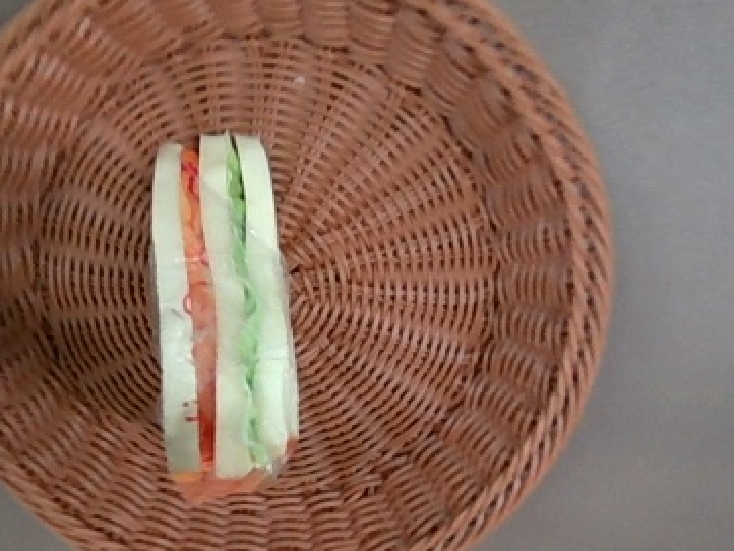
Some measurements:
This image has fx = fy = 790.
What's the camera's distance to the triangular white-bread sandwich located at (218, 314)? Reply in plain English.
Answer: Seen from the camera, the triangular white-bread sandwich located at (218, 314) lies at a depth of 29.1 cm.
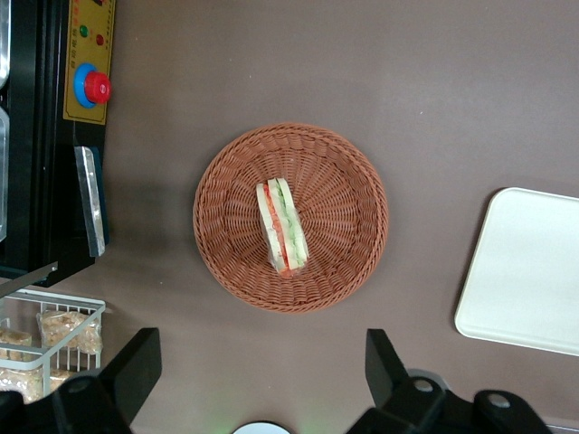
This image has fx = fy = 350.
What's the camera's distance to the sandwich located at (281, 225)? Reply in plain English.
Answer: Seen from the camera, the sandwich located at (281, 225) lies at a depth of 49.3 cm.
